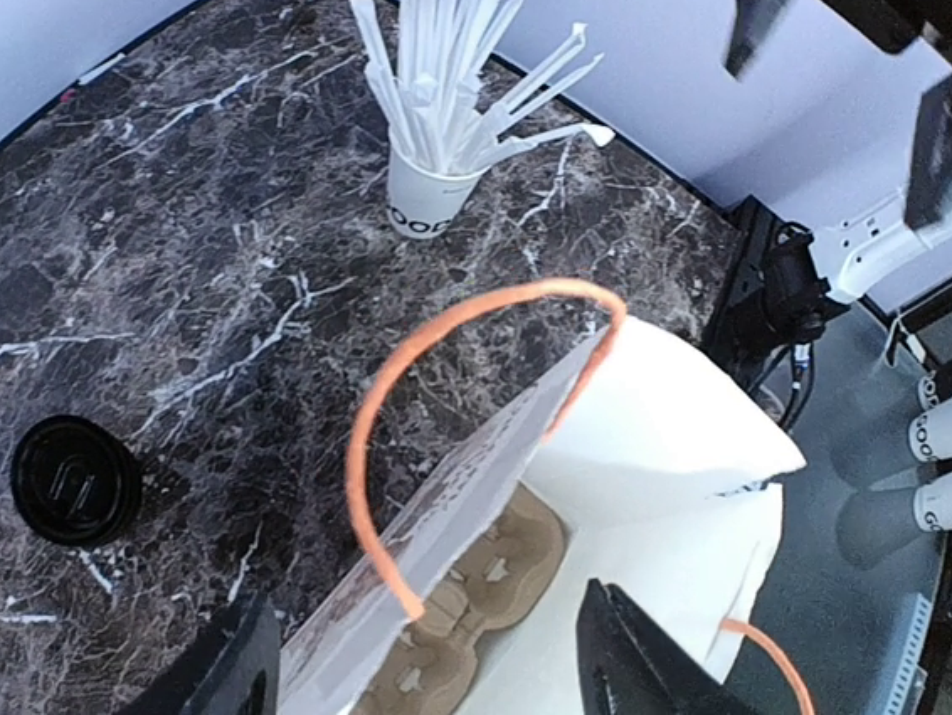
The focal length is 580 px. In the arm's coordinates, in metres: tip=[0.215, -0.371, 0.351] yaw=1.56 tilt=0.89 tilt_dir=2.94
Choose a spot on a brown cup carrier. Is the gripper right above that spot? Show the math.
Brown cup carrier: pixel (500, 579)
Where the gripper would land: (327, 586)
Offset right in the image ≈ 0.128 m
Offset up in the image ≈ 0.003 m
Image right, in the arm's axes = (cos(yaw), sin(yaw)) = (cos(1.56), sin(1.56)) = (0.011, 1.000)
Image up, in the arm's axes = (-sin(yaw), cos(yaw)) = (-1.000, 0.011)
Move = offset right · image right + offset up · image up = 0.128 · (0.011, 1.000) + 0.003 · (-1.000, 0.011) = (-0.002, 0.128) m
Target = tip + move = (0.215, -0.371) + (-0.002, 0.128) = (0.213, -0.243) m
Distance to move = √((-0.002)² + 0.128²) = 0.128 m
Lined up (within 0.02 m)? 0.128 ≥ 0.02, so no
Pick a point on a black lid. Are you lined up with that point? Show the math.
Black lid: pixel (78, 480)
Where the gripper would land: (327, 586)
Offset right in the image ≈ -0.181 m
Offset up in the image ≈ 0.058 m
Image right, in the arm's axes = (cos(yaw), sin(yaw)) = (cos(1.56), sin(1.56)) = (0.011, 1.000)
Image up, in the arm's axes = (-sin(yaw), cos(yaw)) = (-1.000, 0.011)
Move = offset right · image right + offset up · image up = -0.181 · (0.011, 1.000) + 0.058 · (-1.000, 0.011) = (-0.060, -0.180) m
Target = tip + move = (0.215, -0.371) + (-0.060, -0.180) = (0.155, -0.551) m
Distance to move = √((-0.060)² + (-0.180)²) = 0.190 m
Lined up (within 0.02 m)? 0.190 ≥ 0.02, so no
